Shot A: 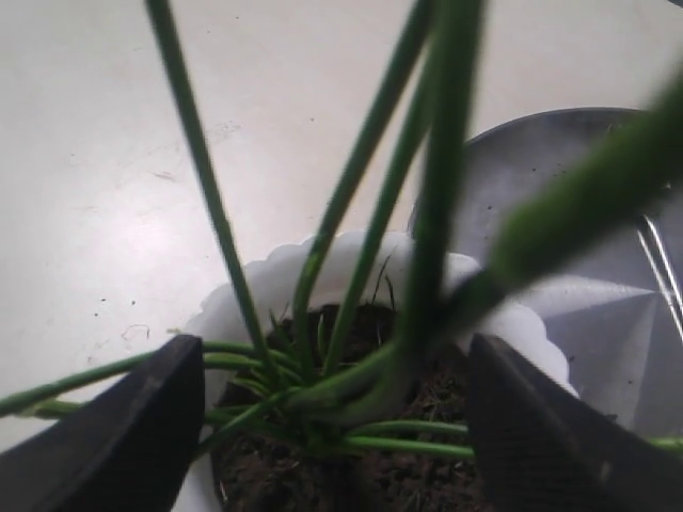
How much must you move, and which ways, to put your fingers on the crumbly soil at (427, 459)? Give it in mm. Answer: right by 29 mm, then down by 54 mm, then forward by 30 mm
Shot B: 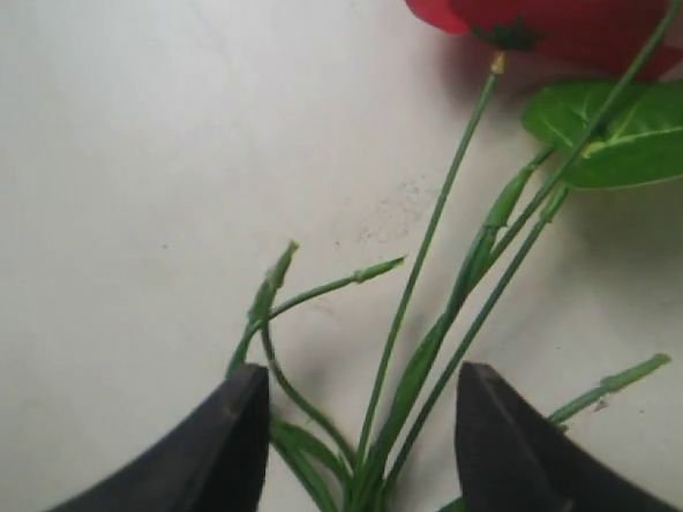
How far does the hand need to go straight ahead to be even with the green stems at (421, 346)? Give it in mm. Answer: 86 mm
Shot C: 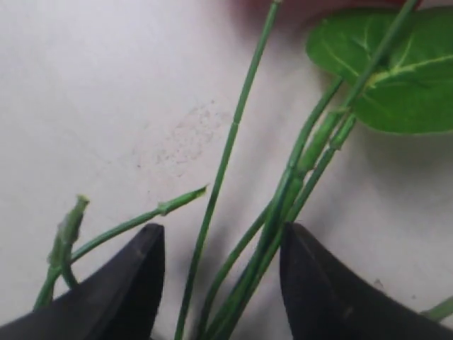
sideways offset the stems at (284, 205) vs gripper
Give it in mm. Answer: right by 24 mm
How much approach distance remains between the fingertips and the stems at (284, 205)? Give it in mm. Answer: 23 mm
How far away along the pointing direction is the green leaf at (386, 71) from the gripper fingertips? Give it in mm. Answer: 9 mm
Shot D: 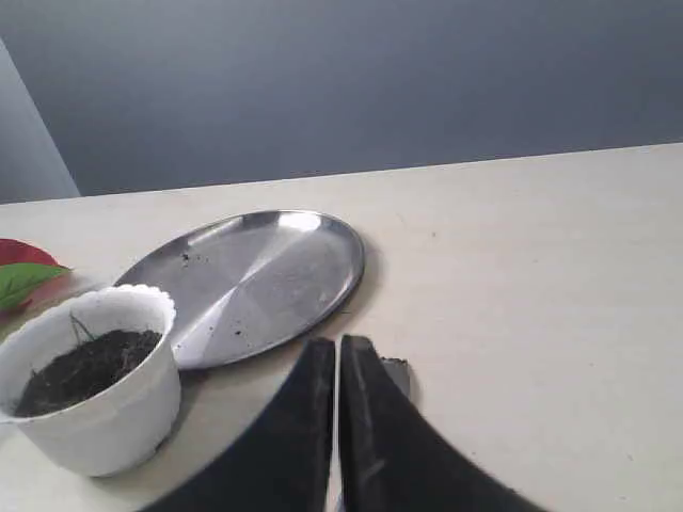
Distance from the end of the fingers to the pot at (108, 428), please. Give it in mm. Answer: 257 mm
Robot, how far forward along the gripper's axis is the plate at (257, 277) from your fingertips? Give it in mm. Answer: 372 mm
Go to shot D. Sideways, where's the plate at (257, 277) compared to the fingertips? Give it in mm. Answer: left by 77 mm
